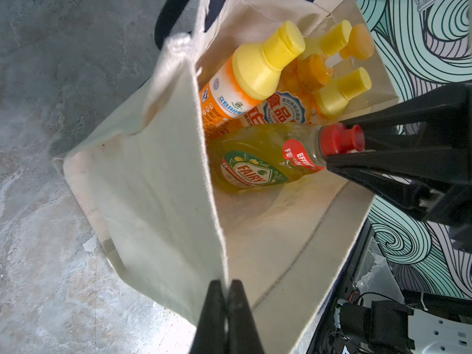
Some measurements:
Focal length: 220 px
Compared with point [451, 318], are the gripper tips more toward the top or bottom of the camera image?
top
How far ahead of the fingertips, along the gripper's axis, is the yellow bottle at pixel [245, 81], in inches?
6.4 inches
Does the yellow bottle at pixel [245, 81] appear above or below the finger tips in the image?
above
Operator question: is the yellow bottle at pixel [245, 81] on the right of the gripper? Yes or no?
yes
